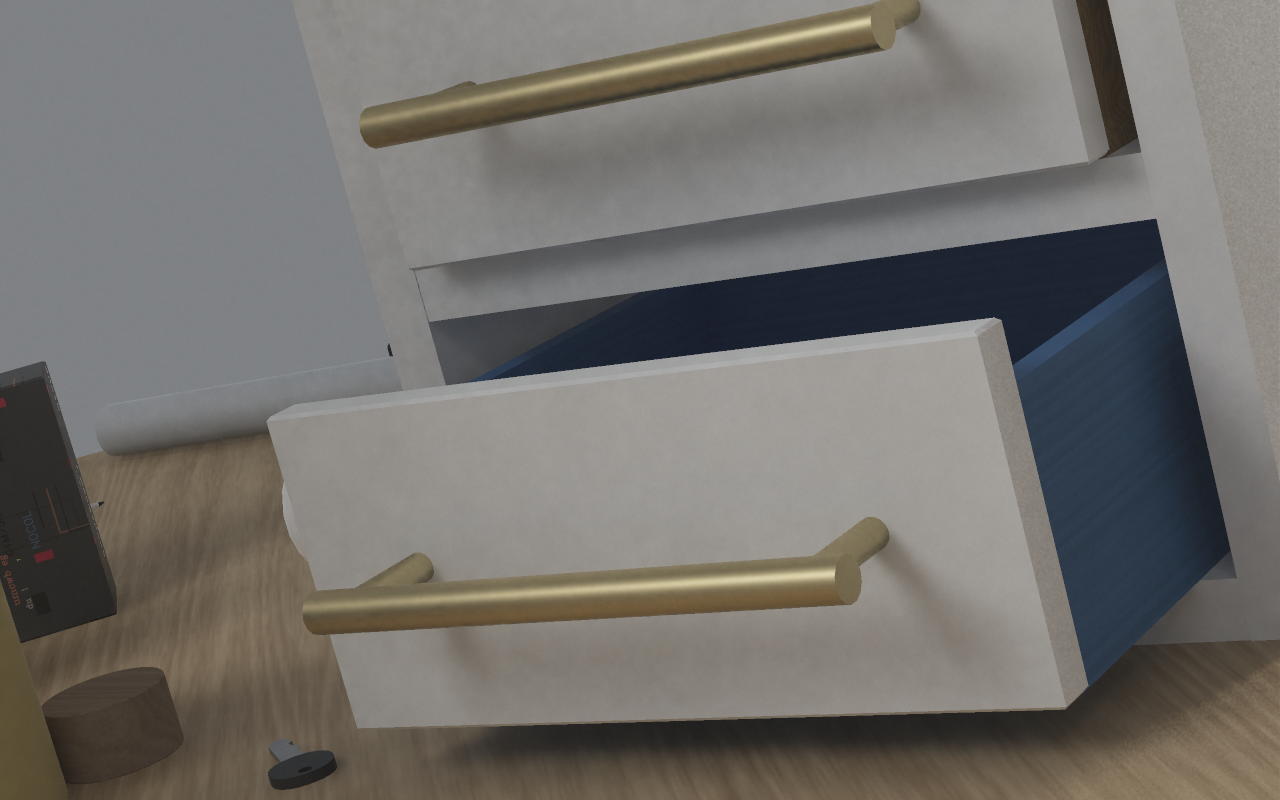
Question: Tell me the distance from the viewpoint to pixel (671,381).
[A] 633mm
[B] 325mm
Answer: A

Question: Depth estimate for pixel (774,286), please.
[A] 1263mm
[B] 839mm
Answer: B

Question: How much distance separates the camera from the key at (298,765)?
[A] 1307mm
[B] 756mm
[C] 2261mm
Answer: B

